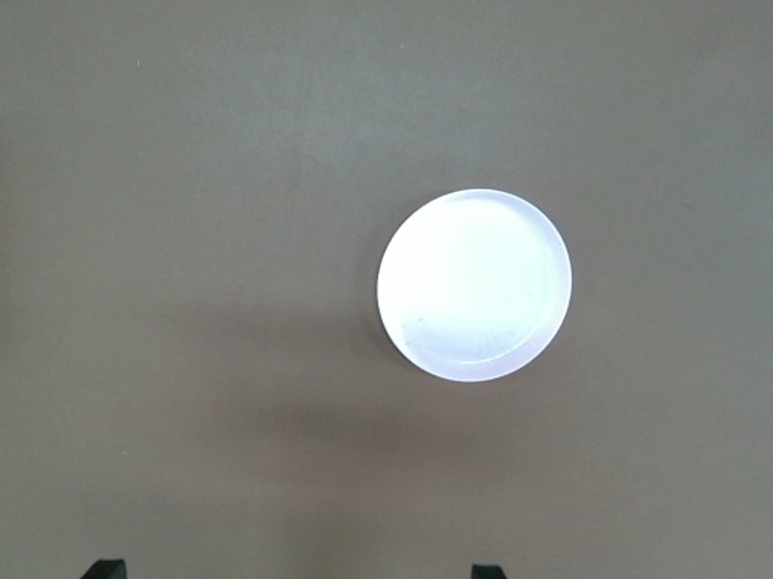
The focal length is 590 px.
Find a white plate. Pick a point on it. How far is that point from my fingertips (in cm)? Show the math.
Where the fingertips would meet: at (304, 578), depth ≈ 16.4 cm
White plate: at (475, 271), depth ≈ 57.3 cm
Ahead = object depth − fingertip depth = 57.3 − 16.4 = 40.9 cm
Right of the fingertips ≈ 14.1 cm
Down from the fingertips ≈ -15.2 cm
Total distance = √(ahead² + right² + down²) = √(40.9² + 14.1² + (-15.2)²) = 45.9 cm
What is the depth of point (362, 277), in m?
0.581
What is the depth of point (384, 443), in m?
0.626
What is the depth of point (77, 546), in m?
0.670
